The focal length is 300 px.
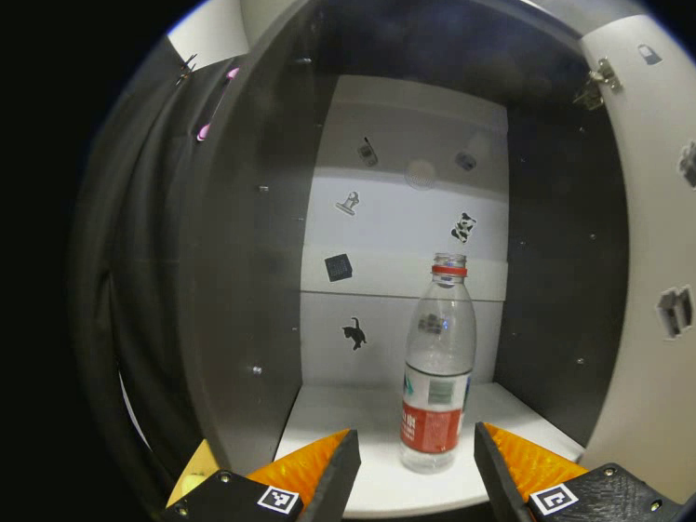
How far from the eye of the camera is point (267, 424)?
248 millimetres

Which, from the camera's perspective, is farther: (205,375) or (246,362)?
(246,362)

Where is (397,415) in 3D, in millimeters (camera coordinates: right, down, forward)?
(56, 231, 338)

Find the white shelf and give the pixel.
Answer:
[381, 490]

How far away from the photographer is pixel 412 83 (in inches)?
18.64

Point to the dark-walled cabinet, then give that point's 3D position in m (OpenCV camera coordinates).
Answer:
(246, 254), at (-0.082, -0.007, 0.226)

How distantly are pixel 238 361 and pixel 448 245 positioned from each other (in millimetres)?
375

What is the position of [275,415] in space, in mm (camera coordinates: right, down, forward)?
(-91, 189, 283)

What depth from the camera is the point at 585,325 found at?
248 millimetres

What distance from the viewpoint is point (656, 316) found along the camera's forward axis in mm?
144

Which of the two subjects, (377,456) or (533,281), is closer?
(377,456)

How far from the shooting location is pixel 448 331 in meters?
0.206

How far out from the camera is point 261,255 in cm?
26.6

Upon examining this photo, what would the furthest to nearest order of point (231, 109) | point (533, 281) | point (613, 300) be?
point (533, 281) > point (613, 300) > point (231, 109)

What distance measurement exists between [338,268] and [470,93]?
0.466 m

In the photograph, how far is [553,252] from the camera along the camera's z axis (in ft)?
1.081

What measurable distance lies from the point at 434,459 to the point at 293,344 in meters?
0.258

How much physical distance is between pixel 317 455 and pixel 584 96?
0.489 m

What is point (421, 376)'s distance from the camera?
0.677ft
